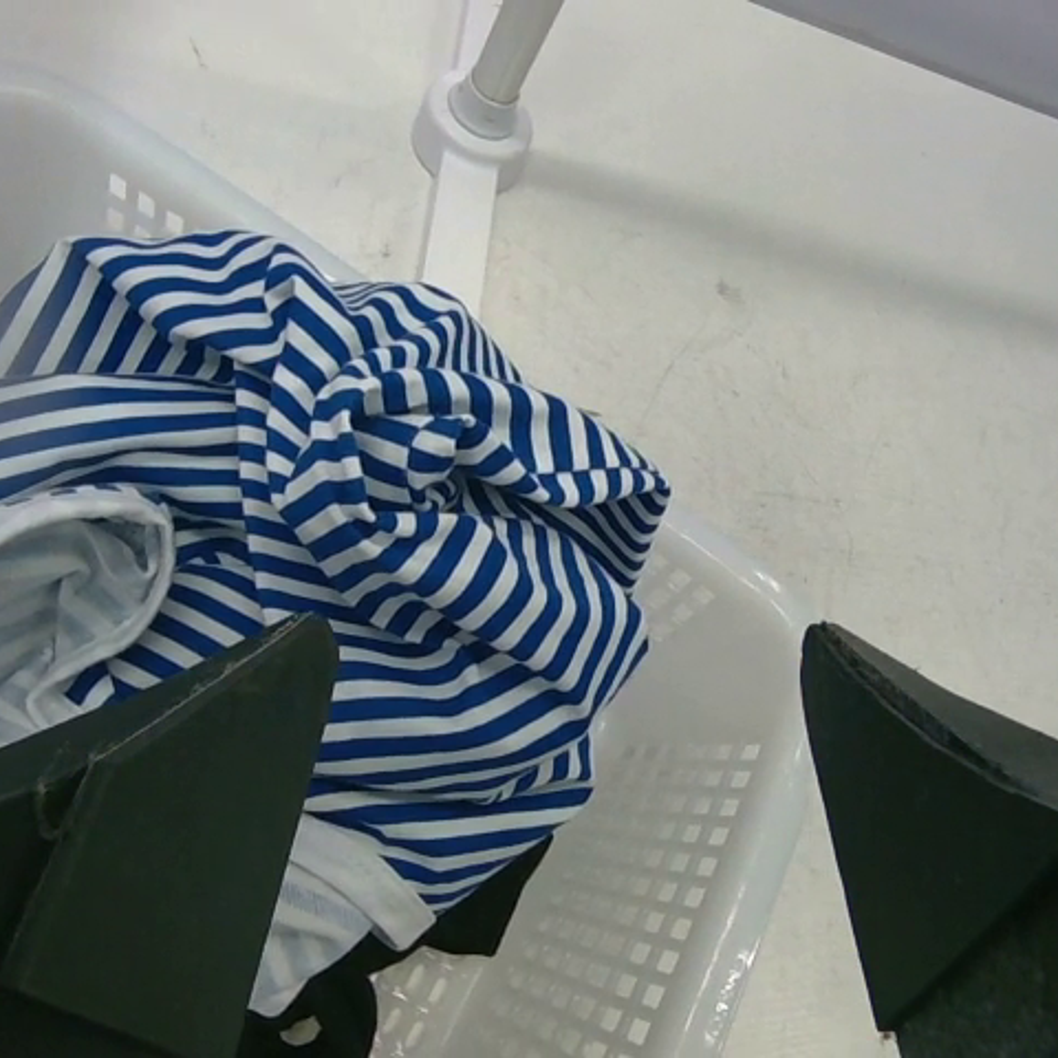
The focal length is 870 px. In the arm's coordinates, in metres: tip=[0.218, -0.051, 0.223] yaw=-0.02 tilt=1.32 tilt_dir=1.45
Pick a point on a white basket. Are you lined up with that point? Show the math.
White basket: at (624, 959)
Going straight down, the gripper lands at: (472, 710)
Error right in the image ≈ 0.074 m
Error up in the image ≈ -0.057 m
Image right, in the arm's axes = (cos(yaw), sin(yaw)) = (cos(-0.02), sin(-0.02)) = (1.000, -0.020)
Image up, in the arm's axes = (-sin(yaw), cos(yaw)) = (0.020, 1.000)
Move = error right × image right + error up × image up = 0.074 × (1.000, -0.020) + (-0.057) × (0.020, 1.000) = (0.073, -0.058) m
Target = tip + move = (0.218, -0.051) + (0.073, -0.058) = (0.291, -0.109) m
Distance to move = √(0.073² + (-0.058)²) = 0.093 m
Lined up (within 0.02 m)? 0.093 ≥ 0.02, so no
